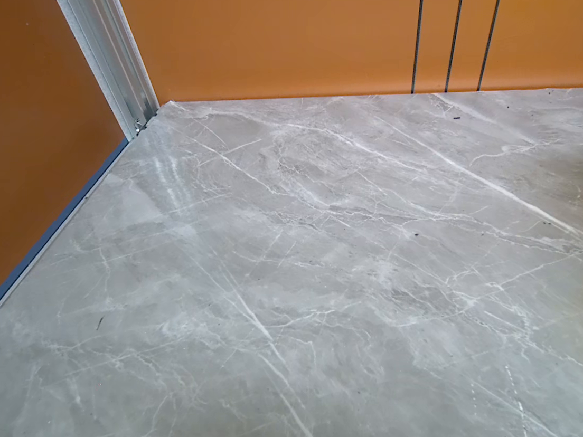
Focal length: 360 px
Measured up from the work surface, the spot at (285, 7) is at 7.3 centimetres.
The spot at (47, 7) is 10.1 centimetres above the work surface.
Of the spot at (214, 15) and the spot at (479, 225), the spot at (214, 15) is higher.
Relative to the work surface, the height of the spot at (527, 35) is 3.5 centimetres.
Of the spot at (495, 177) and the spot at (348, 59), the spot at (495, 177) is lower.
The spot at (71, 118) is 1.9 centimetres above the work surface.
